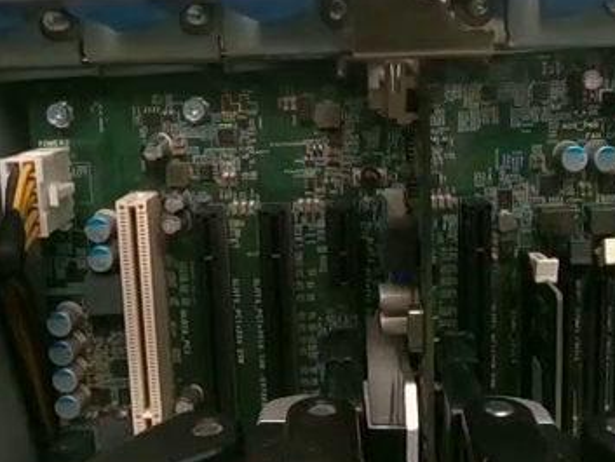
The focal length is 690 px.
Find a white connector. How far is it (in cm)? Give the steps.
Location: (53, 159)
Edges: (31, 151), (45, 235)
Span in pixels = √((45 - 31)² + (235 - 151)²) = 85 px
Physical span ≈ 2.4 cm
Distance = focal length · physical span / span in pixels = 690 · 2.4 / 85 = 19.5 cm
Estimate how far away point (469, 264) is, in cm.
21.3
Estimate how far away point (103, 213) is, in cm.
20.8
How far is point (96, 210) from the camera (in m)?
0.21
